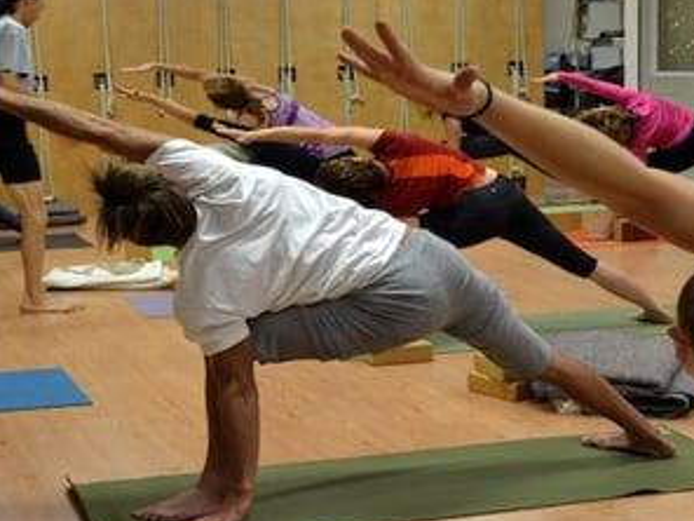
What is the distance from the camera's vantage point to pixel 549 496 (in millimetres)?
3682

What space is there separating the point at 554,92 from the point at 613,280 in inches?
299

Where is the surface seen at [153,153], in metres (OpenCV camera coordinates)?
(-0.43, -0.24, 3.30)

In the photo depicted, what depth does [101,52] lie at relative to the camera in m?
10.2

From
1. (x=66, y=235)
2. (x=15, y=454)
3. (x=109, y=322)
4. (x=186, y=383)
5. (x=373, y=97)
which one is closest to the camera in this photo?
(x=15, y=454)

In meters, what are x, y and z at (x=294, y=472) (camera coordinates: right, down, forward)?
(-0.14, 0.56, 3.94)

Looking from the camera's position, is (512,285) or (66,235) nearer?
(512,285)

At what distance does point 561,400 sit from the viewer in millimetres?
4552

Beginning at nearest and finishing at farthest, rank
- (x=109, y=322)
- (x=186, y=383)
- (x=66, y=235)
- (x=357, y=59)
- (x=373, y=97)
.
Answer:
(x=357, y=59), (x=186, y=383), (x=109, y=322), (x=66, y=235), (x=373, y=97)

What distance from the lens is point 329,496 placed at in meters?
3.72

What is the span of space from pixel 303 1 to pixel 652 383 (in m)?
6.51

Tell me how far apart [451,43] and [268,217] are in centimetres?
773

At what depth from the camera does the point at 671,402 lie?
14.6ft

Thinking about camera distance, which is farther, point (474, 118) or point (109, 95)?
point (109, 95)

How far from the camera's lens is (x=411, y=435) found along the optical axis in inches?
170

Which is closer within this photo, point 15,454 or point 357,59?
point 357,59

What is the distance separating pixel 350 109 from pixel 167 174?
7479 millimetres

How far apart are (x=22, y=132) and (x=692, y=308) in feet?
17.0

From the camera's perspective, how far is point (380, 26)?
6.40 feet

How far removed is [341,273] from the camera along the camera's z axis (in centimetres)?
348

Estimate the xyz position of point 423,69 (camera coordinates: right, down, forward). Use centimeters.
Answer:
(10, -24, 191)

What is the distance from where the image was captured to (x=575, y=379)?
382 cm

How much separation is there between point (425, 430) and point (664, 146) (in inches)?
122
